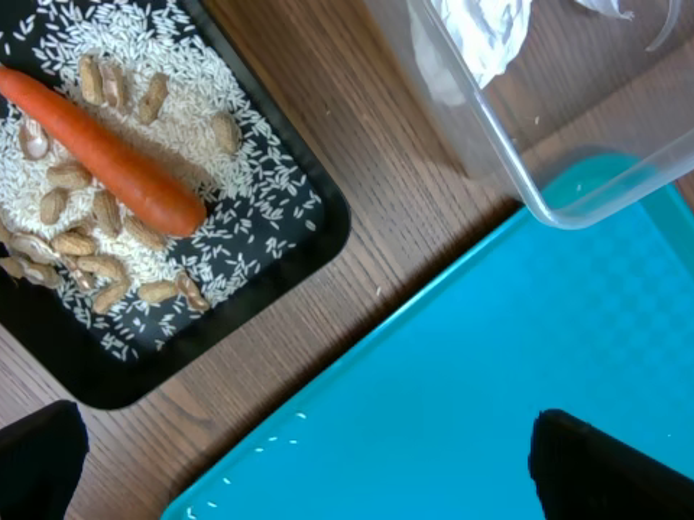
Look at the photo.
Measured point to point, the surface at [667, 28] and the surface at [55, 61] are 346 mm apart.
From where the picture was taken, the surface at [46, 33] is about 236 mm away.
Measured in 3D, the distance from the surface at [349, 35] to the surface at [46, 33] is 163 mm.
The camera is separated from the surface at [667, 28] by 286 mm.
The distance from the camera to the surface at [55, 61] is 239 mm.
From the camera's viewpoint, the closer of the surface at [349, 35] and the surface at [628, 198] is the surface at [628, 198].
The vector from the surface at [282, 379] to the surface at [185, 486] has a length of 107 mm.
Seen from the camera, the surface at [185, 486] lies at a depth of 319 mm.
